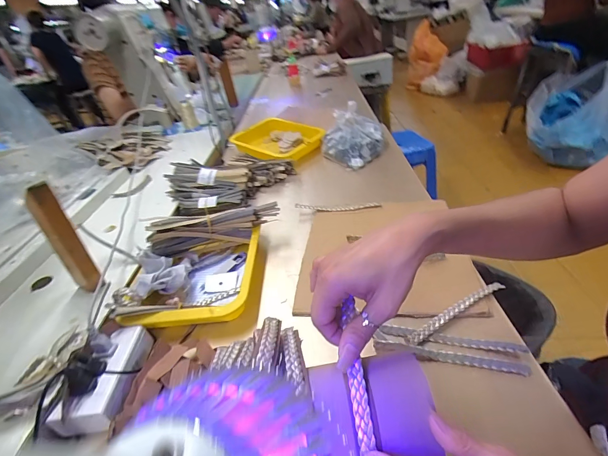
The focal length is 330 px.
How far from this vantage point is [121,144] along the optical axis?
0.976 meters

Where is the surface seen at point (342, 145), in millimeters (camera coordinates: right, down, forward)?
(96, -203, 805)

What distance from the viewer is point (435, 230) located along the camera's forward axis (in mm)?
267

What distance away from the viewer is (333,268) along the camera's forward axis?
26.7cm

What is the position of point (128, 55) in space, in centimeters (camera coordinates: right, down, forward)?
(-62.2, -61.2, 115.2)

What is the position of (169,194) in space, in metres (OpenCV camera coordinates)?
(-0.306, -0.077, 0.739)

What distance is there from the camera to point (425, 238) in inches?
10.36

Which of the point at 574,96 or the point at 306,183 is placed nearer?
the point at 306,183

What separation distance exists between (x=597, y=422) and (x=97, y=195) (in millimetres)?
934

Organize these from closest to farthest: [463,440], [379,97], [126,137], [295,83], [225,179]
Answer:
[463,440], [225,179], [126,137], [295,83], [379,97]

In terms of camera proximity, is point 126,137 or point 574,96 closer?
point 126,137

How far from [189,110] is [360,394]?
3.677 ft

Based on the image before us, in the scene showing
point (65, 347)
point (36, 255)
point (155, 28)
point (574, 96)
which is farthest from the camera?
point (574, 96)

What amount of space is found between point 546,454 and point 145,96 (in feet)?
4.717

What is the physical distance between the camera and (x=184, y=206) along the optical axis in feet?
2.311

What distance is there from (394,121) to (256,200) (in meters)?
2.337

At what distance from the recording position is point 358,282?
0.845 feet

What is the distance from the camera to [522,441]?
1.063 ft

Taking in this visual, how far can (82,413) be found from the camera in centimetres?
35.4

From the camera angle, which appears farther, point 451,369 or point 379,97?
point 379,97

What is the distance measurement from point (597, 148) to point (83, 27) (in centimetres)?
238.8

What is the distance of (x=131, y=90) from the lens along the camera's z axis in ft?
4.079

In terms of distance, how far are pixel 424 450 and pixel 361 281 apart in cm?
13.3
